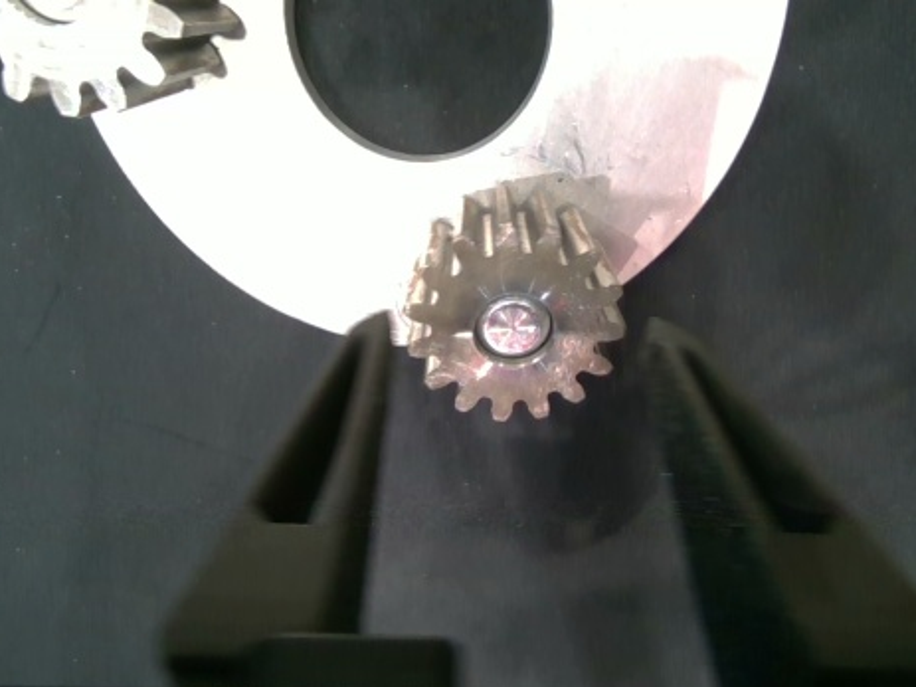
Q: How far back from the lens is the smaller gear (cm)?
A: 11.1
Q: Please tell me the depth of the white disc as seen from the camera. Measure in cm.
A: 14.1
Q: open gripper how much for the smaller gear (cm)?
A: 3.7
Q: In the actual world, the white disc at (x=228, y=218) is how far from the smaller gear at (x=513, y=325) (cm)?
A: 7.2
